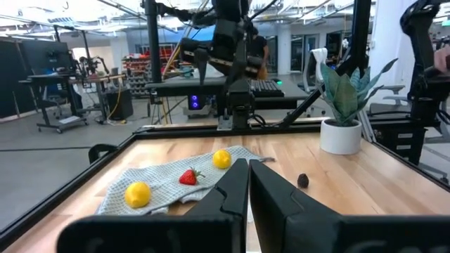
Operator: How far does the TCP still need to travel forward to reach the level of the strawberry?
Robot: The approach depth from the fingertips to the strawberry is about 0.309 m.
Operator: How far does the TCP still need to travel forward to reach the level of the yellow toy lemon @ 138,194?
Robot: The approach depth from the fingertips to the yellow toy lemon @ 138,194 is about 0.239 m.
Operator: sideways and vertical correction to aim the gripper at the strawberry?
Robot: You point straight at the strawberry after moving 0.092 m to the left and 0.202 m down.
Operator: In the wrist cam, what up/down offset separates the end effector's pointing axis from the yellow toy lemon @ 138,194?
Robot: The end-effector-frame vertical offset from the gripper line to the yellow toy lemon @ 138,194 comes out to 0.189 m down.
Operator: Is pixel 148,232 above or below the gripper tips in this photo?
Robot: Pixel 148,232 appears below the gripper tips in the photo.
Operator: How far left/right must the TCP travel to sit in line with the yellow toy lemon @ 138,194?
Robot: The left/right gap between the gripper fingers and the yellow toy lemon @ 138,194 measures 0.167 m to the left.
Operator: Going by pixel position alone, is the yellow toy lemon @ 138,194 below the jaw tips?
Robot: Yes.
